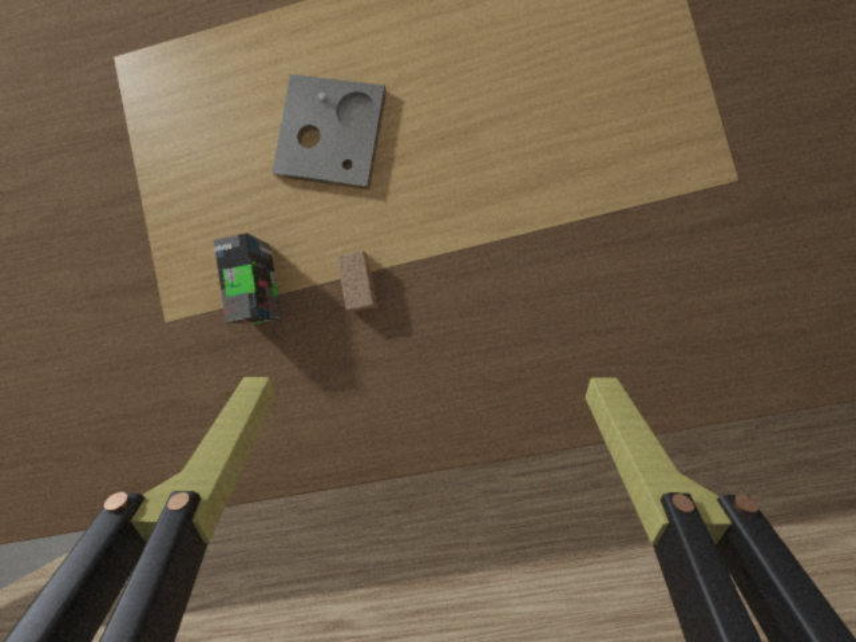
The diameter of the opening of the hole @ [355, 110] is 4.1 centimeters.
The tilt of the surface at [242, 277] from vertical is 90 degrees.
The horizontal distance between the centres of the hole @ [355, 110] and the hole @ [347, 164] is 5.7 centimeters.
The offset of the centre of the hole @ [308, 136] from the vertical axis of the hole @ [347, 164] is 5.2 centimeters.
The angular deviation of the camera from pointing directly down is 5 degrees.
